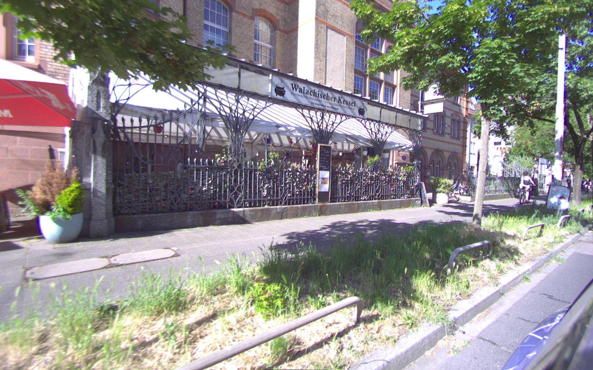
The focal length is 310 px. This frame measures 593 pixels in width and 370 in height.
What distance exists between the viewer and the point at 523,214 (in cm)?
902

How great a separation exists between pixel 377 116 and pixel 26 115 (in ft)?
32.5

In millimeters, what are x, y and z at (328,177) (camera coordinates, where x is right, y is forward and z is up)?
(1073, 9190, 107)

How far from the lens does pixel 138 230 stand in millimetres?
5726

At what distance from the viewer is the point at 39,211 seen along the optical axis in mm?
4585

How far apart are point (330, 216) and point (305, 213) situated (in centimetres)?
69

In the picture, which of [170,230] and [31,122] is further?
[31,122]

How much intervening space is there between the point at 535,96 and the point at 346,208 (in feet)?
40.5

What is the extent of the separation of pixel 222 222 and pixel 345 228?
2783 millimetres

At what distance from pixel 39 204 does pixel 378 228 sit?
6293mm

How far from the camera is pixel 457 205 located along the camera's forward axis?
13.0 meters

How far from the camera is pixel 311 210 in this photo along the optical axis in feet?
28.7

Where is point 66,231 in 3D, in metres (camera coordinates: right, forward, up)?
(-3.43, 4.66, -0.73)

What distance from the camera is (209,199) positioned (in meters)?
6.82

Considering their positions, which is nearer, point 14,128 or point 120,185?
point 120,185

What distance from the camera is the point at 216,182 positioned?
7.00 meters

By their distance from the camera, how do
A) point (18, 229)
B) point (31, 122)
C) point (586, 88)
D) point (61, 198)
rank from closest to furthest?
point (61, 198), point (18, 229), point (31, 122), point (586, 88)

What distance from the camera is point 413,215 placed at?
9.51 metres

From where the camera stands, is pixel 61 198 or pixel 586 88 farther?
pixel 586 88

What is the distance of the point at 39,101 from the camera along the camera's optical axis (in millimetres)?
6925

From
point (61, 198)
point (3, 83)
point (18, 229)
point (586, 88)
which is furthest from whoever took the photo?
point (586, 88)

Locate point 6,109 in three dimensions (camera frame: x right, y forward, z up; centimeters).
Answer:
(-634, 679, 153)

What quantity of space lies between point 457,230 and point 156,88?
5.80 metres
